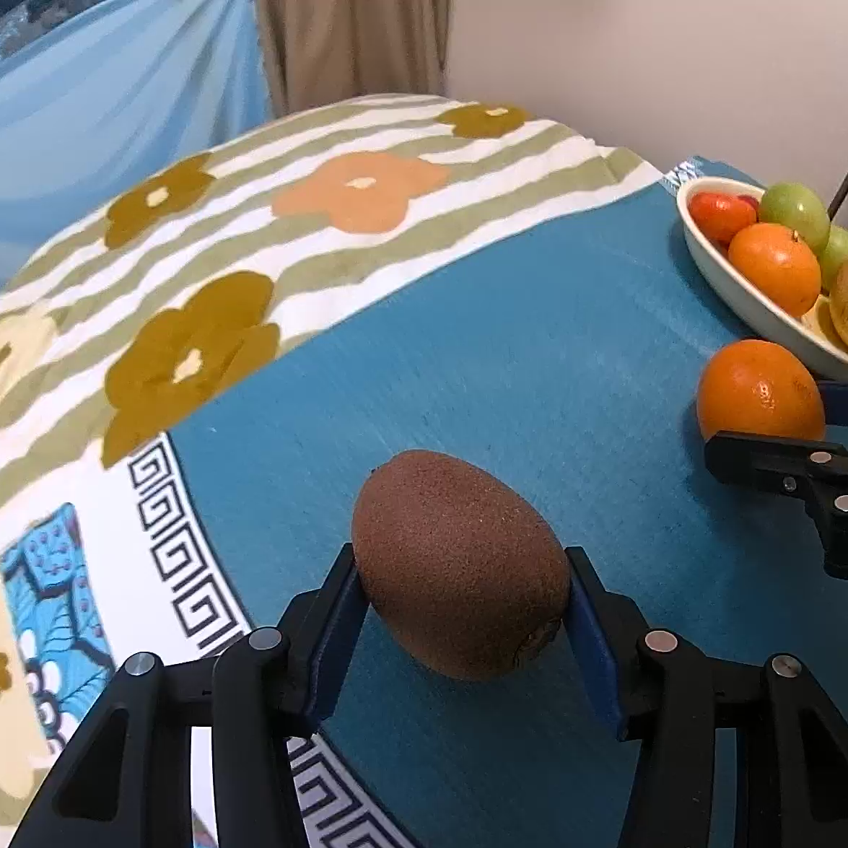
Input: Please say whether the brown fuzzy kiwi is narrow enough for gripper fingers that open to 3.2 centimetres. Write 1 for yes and 0 for no.
Output: 0
Input: can you tell me if the bowl located at (810, 337) is down or up from the brown fuzzy kiwi in the picture?
Output: up
Input: Left or right: in which direction does the bowl located at (810, 337) need to move to be horizontally centred, with the camera kept still?
Output: left
Input: Imagine sliding the brown fuzzy kiwi located at (465, 574) to where the orange located at (754, 385) is: how far left/right, up/down and forward/back does it go, by the camera's axes? Round it.
Output: 10 centimetres right; 5 centimetres up; 4 centimetres forward
Input: Is the brown fuzzy kiwi positioned nearer to the camera than the bowl located at (810, 337), or farther away from it? Answer with closer or farther.
Output: closer
